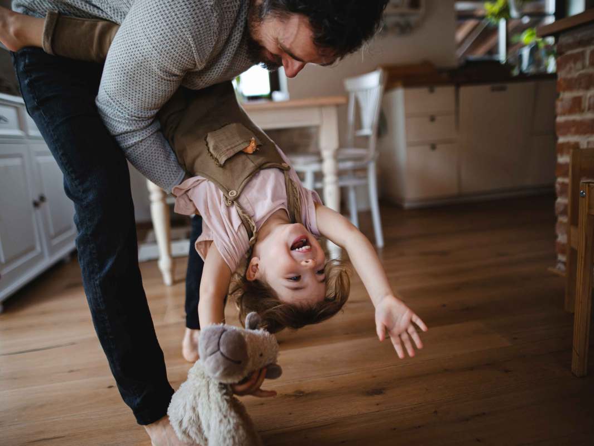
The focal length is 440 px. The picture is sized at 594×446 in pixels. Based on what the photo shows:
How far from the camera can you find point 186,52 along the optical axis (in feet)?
2.44

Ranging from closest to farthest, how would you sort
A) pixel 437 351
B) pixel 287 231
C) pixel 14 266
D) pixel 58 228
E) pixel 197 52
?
pixel 197 52
pixel 287 231
pixel 437 351
pixel 14 266
pixel 58 228

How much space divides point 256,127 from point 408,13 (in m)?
3.11

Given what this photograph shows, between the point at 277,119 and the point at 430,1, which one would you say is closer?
the point at 277,119

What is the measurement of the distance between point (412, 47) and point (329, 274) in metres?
3.26

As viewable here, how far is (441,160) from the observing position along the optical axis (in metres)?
3.35

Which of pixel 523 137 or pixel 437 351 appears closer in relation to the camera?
pixel 437 351

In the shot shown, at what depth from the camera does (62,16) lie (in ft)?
2.77

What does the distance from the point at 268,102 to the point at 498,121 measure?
7.04 ft

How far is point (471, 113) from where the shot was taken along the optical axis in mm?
3323

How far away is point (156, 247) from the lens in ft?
8.27

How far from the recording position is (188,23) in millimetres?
712

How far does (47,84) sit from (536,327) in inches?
55.4

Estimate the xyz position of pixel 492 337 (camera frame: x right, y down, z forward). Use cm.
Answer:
(57, 33, 128)

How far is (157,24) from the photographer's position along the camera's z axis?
712 mm

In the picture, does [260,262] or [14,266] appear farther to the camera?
[14,266]

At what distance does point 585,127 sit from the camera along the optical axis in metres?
1.57

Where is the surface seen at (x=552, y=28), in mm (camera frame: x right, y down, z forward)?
(912, -694, 1564)

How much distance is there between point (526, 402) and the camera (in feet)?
3.18

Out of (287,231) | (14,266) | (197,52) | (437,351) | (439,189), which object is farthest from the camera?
(439,189)

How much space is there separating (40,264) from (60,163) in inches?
62.3

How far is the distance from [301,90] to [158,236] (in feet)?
6.84

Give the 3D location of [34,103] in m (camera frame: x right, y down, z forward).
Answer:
(-0.49, -0.22, 0.83)
